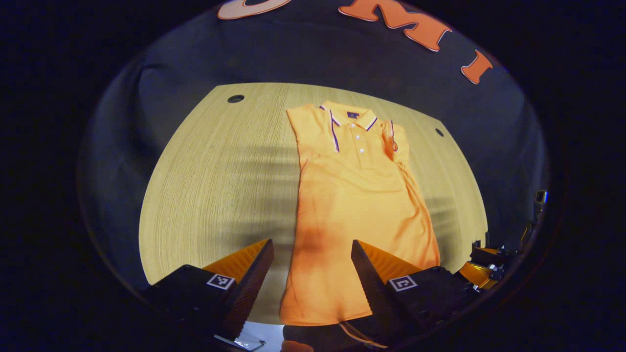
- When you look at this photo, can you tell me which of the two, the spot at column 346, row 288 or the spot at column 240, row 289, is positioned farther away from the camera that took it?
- The spot at column 346, row 288
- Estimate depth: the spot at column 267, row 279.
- Approx. 186 mm
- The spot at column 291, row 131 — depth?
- Approx. 353 mm
